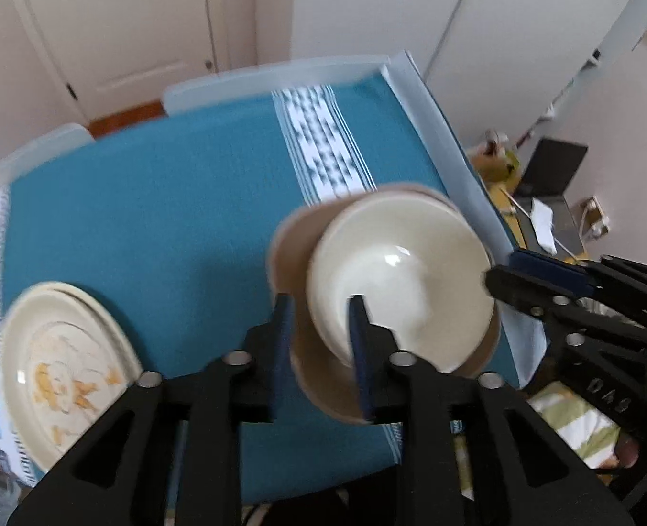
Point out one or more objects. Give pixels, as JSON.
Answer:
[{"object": "stacked plates", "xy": [65, 371]}]

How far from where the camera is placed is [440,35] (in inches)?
15.81

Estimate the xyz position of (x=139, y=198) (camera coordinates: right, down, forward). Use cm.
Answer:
(-17.1, -5.6, 23.1)

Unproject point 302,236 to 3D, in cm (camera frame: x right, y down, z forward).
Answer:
(-1.3, -1.6, 18.5)

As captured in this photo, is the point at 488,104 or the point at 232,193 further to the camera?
the point at 488,104

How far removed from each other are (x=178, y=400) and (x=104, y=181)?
0.892 feet

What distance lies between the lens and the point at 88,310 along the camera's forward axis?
0.164 meters

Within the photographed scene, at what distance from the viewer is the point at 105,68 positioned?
0.771 meters

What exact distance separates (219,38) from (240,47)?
4.38 inches

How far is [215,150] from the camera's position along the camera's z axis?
0.255m

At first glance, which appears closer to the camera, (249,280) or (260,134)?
(249,280)

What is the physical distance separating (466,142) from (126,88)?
1.409 meters

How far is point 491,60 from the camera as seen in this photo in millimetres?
468

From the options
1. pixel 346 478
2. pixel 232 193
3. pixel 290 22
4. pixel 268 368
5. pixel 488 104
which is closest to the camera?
pixel 268 368

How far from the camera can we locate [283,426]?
198mm

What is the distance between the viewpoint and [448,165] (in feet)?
0.820

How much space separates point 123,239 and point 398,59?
1.100ft

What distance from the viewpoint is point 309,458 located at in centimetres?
19.2
